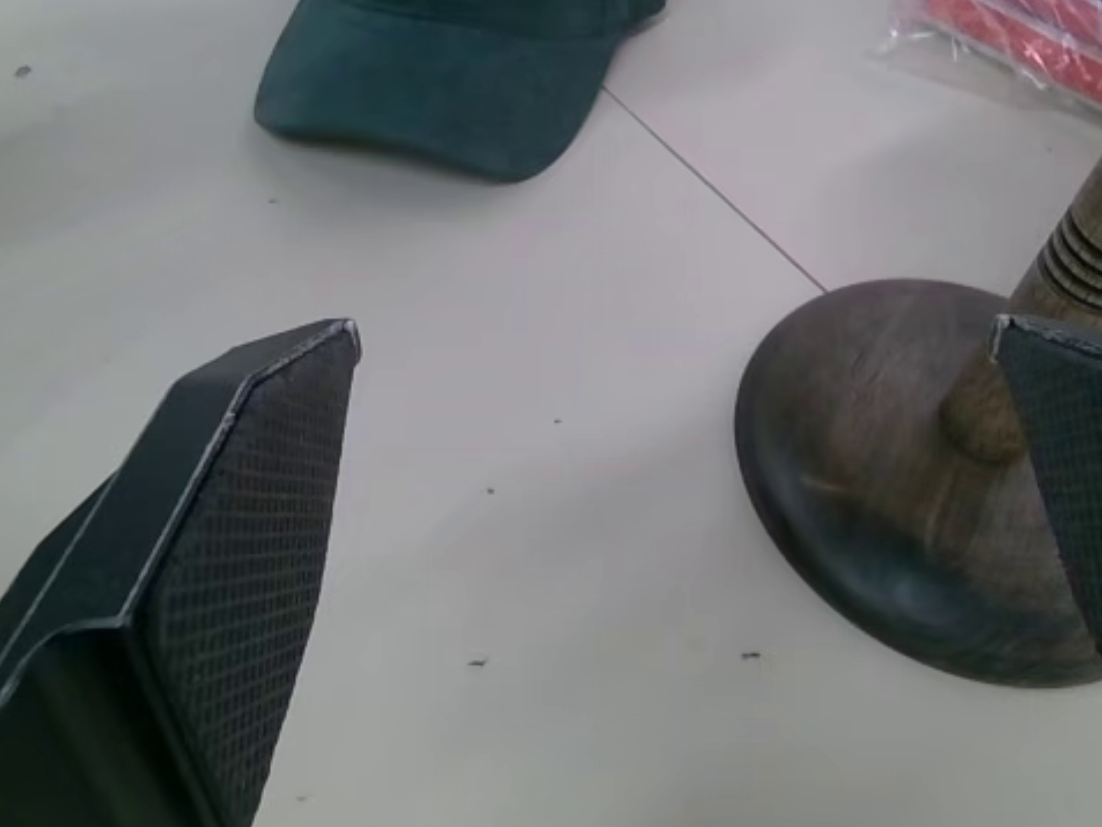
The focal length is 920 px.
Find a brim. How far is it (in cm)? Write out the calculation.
Position in the image: (490, 105)
Endpoints: (268, 61), (587, 113)
Apparent span = √((587 - 268)² + (113 - 61)²) = 323 px
True span ≈ 14.9 cm
Depth = focal length × true span / apparent span = 920 × 14.9 / 323 = 42.4 cm
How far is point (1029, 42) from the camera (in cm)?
46.2
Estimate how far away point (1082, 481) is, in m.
0.09
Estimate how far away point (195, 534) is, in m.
0.06
